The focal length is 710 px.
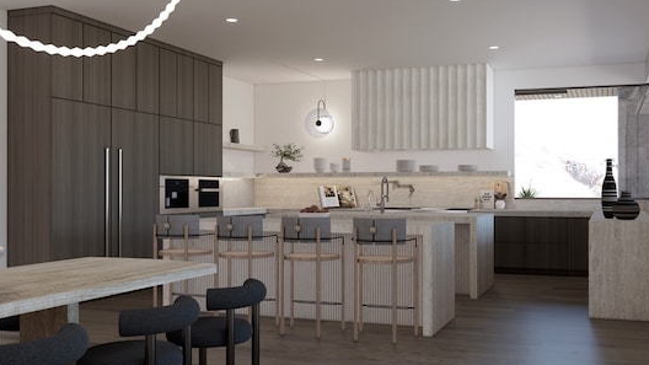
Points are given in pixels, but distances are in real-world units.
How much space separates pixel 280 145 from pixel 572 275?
4.49m

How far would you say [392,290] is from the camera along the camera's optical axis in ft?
17.1

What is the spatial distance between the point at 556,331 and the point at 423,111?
14.7 feet

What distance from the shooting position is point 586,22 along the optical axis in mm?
6842

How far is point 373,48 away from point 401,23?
46.6 inches

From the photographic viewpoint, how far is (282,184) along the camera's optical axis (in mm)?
10473

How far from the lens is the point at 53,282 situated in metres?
2.69

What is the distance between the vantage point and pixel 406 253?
5.62m

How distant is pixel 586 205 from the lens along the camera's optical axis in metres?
9.22

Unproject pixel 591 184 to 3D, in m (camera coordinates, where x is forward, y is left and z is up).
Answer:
(9.30, -3.54, -0.03)

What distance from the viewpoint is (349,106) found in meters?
10.3

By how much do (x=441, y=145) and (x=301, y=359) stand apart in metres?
5.25

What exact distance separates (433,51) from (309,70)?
198cm

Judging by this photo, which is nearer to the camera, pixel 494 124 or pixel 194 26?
pixel 194 26

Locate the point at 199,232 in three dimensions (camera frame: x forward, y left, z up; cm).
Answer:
(583, 101, -41)

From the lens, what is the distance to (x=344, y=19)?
22.4 feet

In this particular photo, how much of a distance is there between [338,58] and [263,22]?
189cm

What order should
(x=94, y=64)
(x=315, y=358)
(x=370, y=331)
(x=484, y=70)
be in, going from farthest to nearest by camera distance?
(x=484, y=70)
(x=94, y=64)
(x=370, y=331)
(x=315, y=358)

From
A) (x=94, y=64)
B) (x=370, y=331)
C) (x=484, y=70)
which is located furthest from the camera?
(x=484, y=70)

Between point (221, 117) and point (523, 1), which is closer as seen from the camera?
point (523, 1)

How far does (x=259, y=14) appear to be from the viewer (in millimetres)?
6698

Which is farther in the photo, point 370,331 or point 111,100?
point 111,100

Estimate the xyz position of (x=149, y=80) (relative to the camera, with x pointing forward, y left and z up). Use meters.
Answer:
(7.75, 1.89, 1.10)
